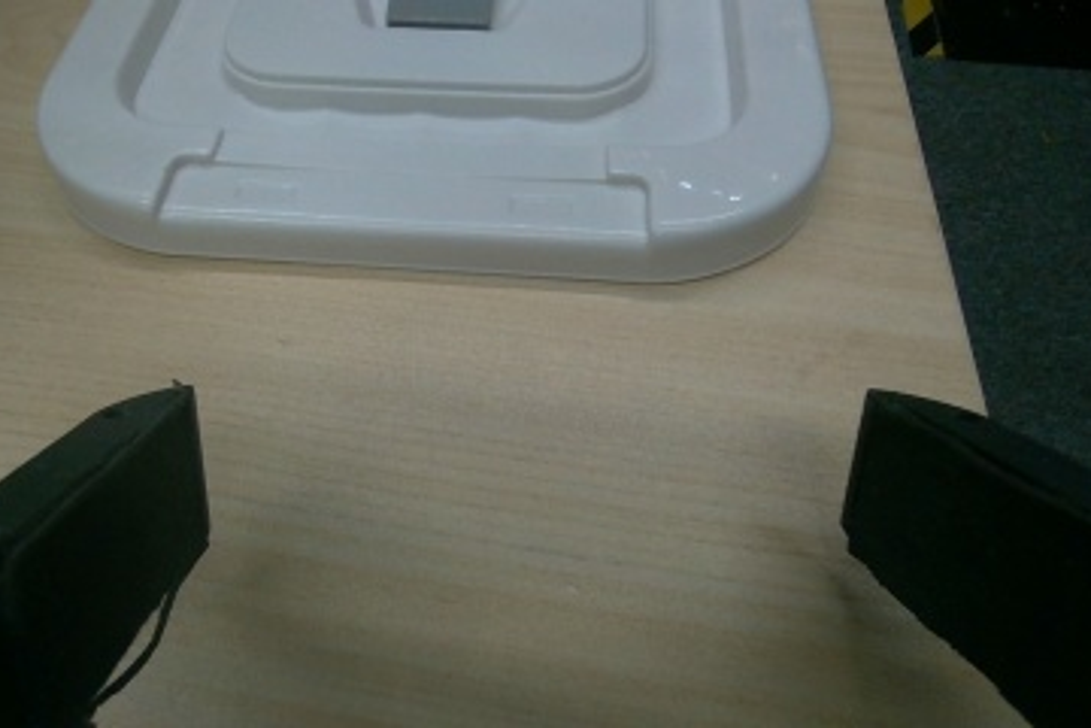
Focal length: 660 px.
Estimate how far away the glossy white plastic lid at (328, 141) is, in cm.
13.2
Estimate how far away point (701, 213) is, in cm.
12.0
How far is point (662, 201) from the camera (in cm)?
12.2
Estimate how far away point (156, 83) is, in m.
0.152
